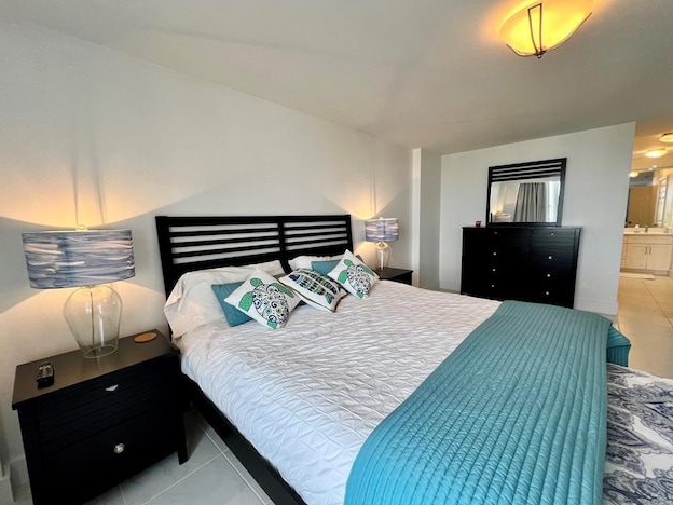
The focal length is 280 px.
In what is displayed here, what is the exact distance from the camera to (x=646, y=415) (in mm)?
1081

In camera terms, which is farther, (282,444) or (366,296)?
(366,296)

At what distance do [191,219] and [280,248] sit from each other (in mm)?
843

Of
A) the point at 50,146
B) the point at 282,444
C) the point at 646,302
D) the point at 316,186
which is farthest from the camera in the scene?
the point at 646,302

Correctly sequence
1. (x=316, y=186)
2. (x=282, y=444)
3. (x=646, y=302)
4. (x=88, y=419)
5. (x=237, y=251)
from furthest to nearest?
(x=646, y=302)
(x=316, y=186)
(x=237, y=251)
(x=88, y=419)
(x=282, y=444)

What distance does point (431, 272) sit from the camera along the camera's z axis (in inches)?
196

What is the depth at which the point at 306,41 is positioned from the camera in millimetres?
1719

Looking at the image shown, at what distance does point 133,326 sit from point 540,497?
222 centimetres

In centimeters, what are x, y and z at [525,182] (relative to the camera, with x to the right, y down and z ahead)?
(284, -104, 422)

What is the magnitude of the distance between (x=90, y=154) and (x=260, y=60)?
1.24 meters

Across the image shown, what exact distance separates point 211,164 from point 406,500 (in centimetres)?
233

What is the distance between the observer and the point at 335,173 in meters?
3.24

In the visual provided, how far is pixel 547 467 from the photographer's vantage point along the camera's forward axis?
29.9 inches

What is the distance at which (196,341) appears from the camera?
1.71 meters

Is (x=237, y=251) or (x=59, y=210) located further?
(x=237, y=251)

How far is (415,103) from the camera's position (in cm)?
263

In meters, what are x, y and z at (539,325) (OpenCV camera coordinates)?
(1.25, 0.45, 1.73)

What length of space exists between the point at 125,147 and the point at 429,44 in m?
2.06

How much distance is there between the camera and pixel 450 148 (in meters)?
4.45

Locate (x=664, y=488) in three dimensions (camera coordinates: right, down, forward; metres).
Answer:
(0.93, 0.67, 0.80)

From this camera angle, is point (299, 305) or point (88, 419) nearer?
point (88, 419)

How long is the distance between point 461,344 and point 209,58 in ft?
7.82

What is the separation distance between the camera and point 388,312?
2095mm
